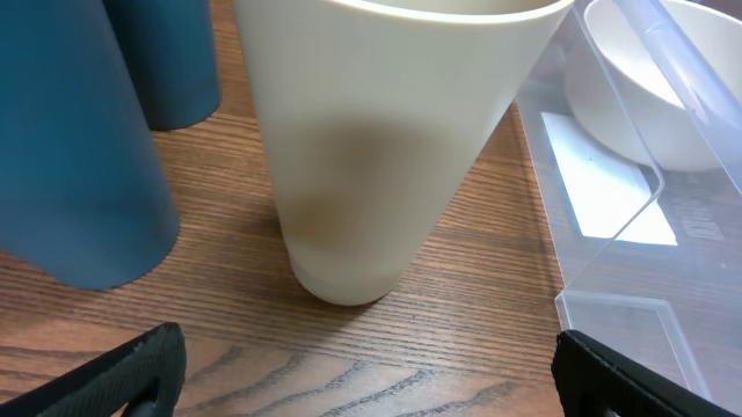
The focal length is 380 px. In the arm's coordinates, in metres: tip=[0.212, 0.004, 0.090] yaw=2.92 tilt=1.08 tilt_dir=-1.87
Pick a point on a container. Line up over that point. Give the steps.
Container: pixel (634, 77)
Where the gripper would land: (338, 406)
Gap right in the picture ≈ 0.127 m
Gap up in the picture ≈ 0.129 m
Picture right, in the arm's axes = (cos(yaw), sin(yaw)) = (cos(2.92), sin(2.92)) = (-0.976, 0.220)
Picture up, in the arm's axes = (-sin(yaw), cos(yaw)) = (-0.220, -0.976)
Move = gap right × picture right + gap up × picture up = 0.127 × (-0.976, 0.220) + 0.129 × (-0.220, -0.976) = (-0.152, -0.098) m
Goal = tip + move = (0.212, 0.004) + (-0.152, -0.098) = (0.060, -0.094) m
Length of the move = √((-0.152)² + (-0.098)²) = 0.181 m
Lined up to begin with (within 0.02 m)? 0.181 ≥ 0.02, so no
